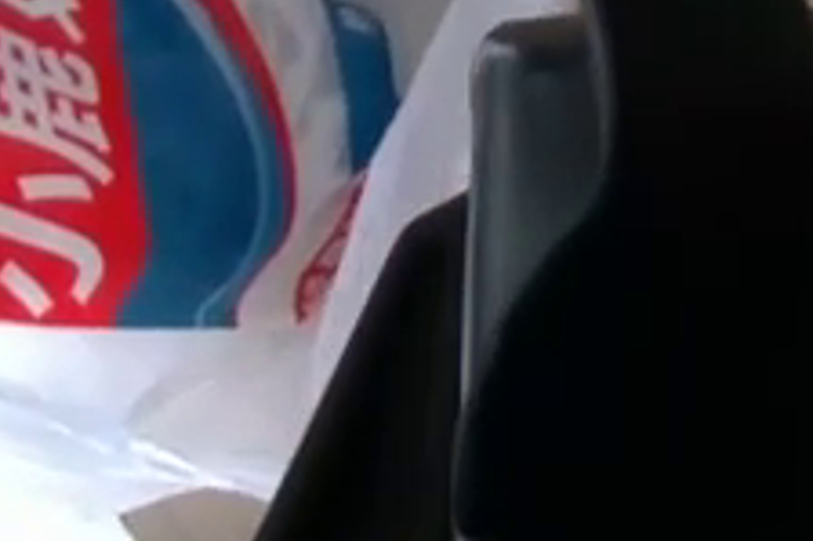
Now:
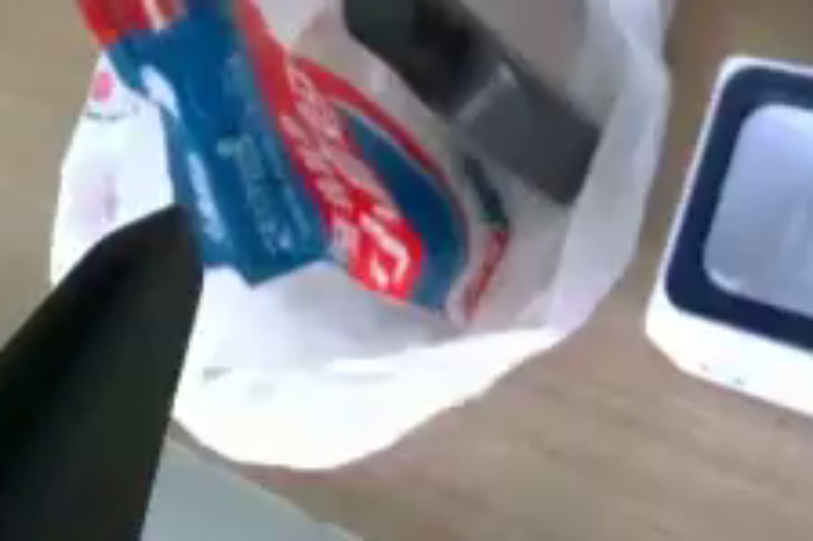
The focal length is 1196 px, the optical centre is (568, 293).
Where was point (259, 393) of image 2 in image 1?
out of view
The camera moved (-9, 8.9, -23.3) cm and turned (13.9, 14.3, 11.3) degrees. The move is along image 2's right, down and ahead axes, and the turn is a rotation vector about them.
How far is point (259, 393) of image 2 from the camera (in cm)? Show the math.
Same point in image 1: out of view, so can't triangulate
Estimated depth ≈ 45.3 cm
